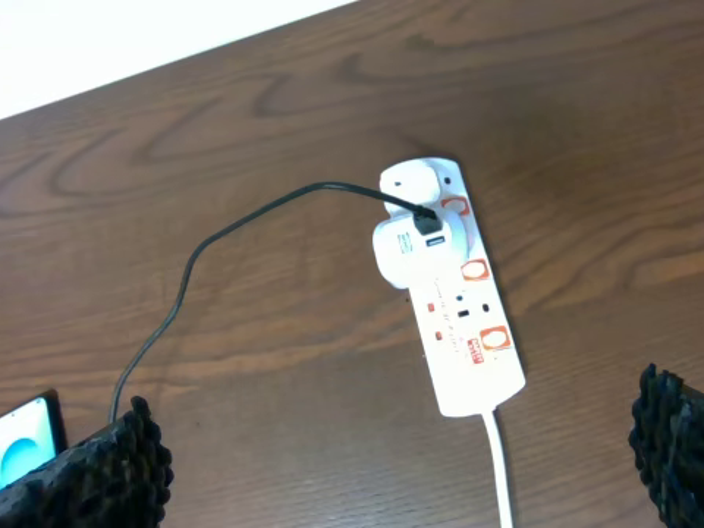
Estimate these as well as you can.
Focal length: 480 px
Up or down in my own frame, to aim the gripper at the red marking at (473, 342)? Down
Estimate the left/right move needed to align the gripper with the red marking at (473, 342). Right: 6.4cm
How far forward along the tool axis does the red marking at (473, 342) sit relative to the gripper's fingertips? 22.2cm
